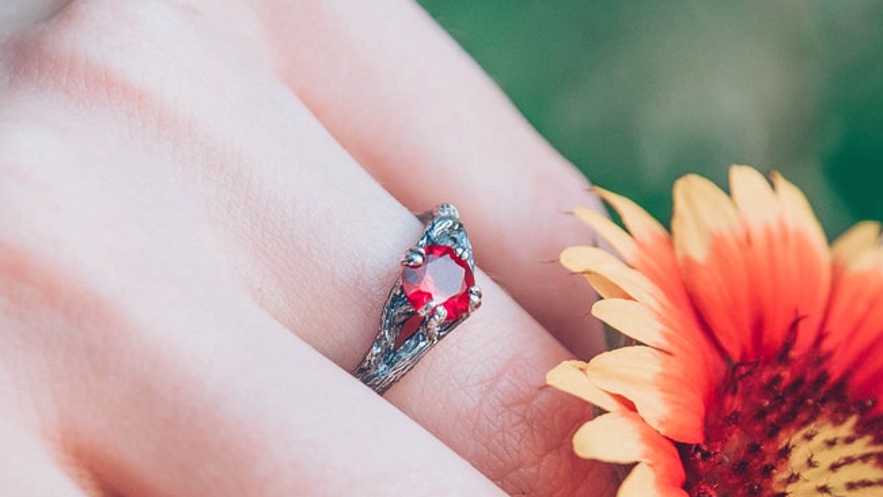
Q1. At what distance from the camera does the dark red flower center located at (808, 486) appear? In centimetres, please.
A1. 14.9cm

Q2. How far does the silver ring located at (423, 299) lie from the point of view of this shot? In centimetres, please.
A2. 15.0cm

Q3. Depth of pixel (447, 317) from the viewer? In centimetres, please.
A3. 15.1cm

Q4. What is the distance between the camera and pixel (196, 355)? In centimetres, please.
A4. 13.7cm

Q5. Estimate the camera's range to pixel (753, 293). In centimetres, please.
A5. 14.8cm

